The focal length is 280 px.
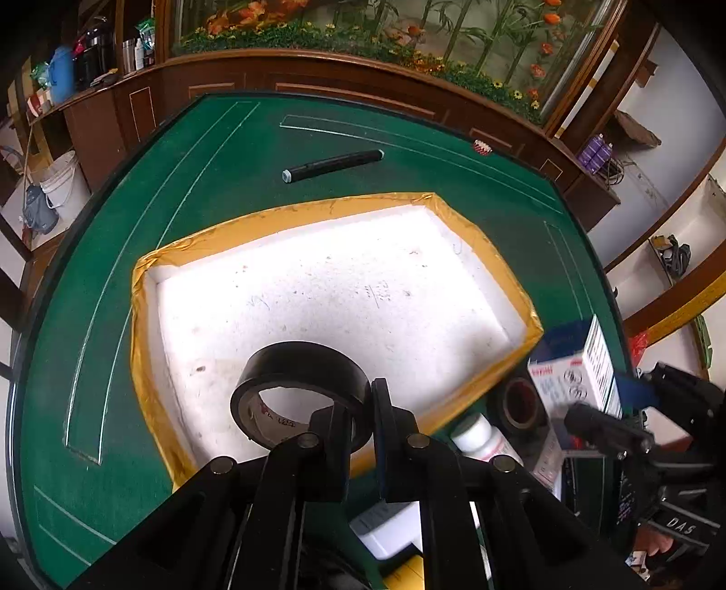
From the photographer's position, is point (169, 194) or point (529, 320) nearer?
point (529, 320)

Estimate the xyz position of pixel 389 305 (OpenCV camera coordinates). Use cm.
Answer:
(2.6, -0.7, 23.4)

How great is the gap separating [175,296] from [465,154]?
1.666 feet

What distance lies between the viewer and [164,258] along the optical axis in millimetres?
177

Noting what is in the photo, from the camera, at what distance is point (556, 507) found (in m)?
0.042

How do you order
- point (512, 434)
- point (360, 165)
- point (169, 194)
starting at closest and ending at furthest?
point (512, 434) < point (169, 194) < point (360, 165)

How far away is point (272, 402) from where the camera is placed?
0.178 meters

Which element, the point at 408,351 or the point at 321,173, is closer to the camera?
the point at 408,351

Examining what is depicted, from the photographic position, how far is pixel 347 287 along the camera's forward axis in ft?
0.764

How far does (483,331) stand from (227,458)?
0.236 metres

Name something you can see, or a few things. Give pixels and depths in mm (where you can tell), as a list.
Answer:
- red-cored tape roll [522,404]: 216 mm
- black marker [334,166]: 303 mm
- black tape roll [300,390]
- small red-and-white disc [481,146]: 444 mm
- tray [150,363]: 144 mm

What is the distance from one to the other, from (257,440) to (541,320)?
1.037 ft

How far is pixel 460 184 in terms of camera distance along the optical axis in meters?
0.367

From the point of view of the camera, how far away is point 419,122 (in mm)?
445

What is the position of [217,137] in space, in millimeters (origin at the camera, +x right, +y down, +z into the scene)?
(-205, -253, 306)

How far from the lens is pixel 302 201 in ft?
0.900

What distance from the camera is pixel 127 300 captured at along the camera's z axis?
0.182 metres

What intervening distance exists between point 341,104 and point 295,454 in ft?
1.829
